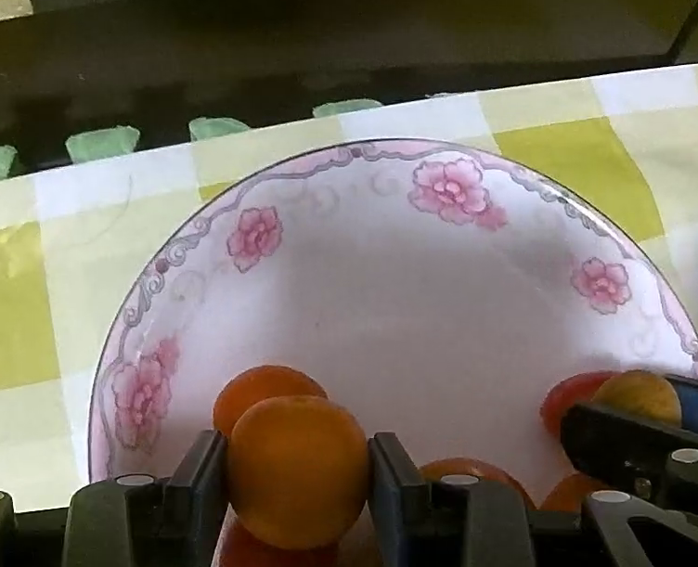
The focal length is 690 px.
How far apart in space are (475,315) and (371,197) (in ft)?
0.167

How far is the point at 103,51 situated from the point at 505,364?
16.7cm

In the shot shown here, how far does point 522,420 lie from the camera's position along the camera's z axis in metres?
0.213

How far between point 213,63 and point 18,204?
8.5 cm

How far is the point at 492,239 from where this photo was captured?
0.227 m

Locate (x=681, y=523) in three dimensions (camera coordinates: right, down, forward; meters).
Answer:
(0.048, 0.034, 0.086)

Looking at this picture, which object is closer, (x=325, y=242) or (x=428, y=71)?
(x=325, y=242)

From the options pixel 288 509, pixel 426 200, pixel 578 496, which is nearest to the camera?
pixel 288 509

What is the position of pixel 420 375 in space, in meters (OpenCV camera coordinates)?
(0.023, 0.029, 0.215)

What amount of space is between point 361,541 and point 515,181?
122 millimetres

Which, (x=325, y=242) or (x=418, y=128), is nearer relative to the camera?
(x=325, y=242)

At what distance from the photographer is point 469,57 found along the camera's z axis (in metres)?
0.259

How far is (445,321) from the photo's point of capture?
0.728 ft

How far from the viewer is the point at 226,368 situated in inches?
7.93

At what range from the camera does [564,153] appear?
0.863 feet

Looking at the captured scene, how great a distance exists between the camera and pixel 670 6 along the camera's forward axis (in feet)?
0.824

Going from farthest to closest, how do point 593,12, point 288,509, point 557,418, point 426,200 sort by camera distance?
point 593,12
point 426,200
point 557,418
point 288,509

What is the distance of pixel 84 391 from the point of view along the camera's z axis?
0.662ft

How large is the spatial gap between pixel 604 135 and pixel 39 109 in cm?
22.0

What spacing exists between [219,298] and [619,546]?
14.6cm

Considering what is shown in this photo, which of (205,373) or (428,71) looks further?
(428,71)

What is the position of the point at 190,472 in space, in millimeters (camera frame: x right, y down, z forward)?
(-29, 35, 121)

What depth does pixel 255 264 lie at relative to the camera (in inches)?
8.29
